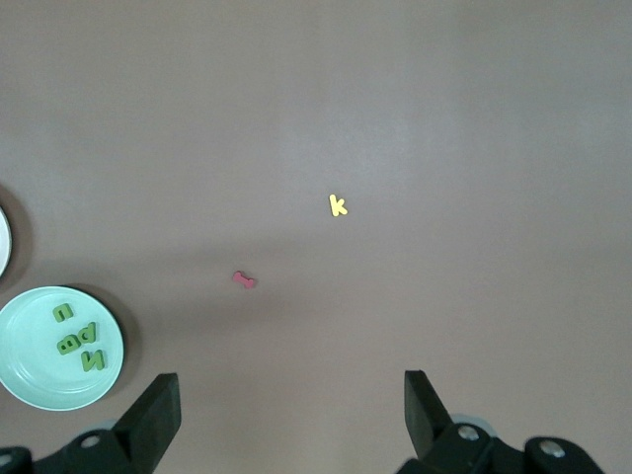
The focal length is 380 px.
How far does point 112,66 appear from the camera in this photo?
0.561m

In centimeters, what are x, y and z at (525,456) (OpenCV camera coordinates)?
(5.4, 5.6, 9.8)

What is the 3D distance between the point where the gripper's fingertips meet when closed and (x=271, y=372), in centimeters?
49.2

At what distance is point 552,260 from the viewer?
621 millimetres

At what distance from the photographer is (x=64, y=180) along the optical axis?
0.577 m

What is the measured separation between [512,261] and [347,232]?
0.900ft

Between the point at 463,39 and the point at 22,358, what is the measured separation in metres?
0.844

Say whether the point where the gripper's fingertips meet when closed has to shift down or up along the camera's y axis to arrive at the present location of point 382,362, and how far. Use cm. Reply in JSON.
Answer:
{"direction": "down", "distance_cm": 14.5}

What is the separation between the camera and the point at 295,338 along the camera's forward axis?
0.619m

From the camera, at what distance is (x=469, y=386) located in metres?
0.641

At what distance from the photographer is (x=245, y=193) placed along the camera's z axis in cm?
59.0

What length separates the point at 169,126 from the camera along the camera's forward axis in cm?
57.5

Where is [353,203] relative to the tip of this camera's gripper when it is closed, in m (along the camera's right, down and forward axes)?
(0.066, -0.114, 0.434)

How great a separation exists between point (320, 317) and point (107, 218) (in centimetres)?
36.6

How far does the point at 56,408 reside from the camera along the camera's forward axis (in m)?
0.590

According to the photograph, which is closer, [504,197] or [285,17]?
[285,17]

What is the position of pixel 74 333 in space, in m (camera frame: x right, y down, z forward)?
(-0.384, 0.149, 0.598)

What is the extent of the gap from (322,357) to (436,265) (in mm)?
239

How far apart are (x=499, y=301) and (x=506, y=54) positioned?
389mm

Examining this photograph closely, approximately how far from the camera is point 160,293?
23.71 inches

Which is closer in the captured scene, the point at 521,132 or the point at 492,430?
the point at 521,132

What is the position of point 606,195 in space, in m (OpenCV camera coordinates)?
(0.468, -0.071, 0.613)

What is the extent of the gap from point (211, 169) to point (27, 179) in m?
0.280

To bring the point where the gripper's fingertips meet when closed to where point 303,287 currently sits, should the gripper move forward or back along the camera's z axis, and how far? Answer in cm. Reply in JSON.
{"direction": "forward", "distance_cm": 44.6}
